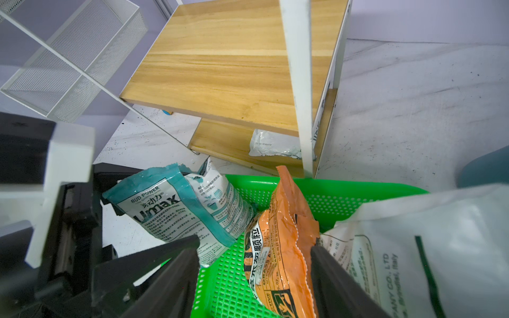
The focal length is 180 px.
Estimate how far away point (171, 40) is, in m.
0.286
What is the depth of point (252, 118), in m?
0.180
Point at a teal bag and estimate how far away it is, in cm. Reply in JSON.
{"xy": [179, 209], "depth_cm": 21.9}
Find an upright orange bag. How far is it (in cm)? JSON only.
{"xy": [281, 247], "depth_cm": 18.0}
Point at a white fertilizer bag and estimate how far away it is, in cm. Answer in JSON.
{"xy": [273, 144], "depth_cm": 32.4}
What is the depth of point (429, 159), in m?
0.302
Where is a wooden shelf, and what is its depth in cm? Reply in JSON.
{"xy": [220, 68], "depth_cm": 22.3}
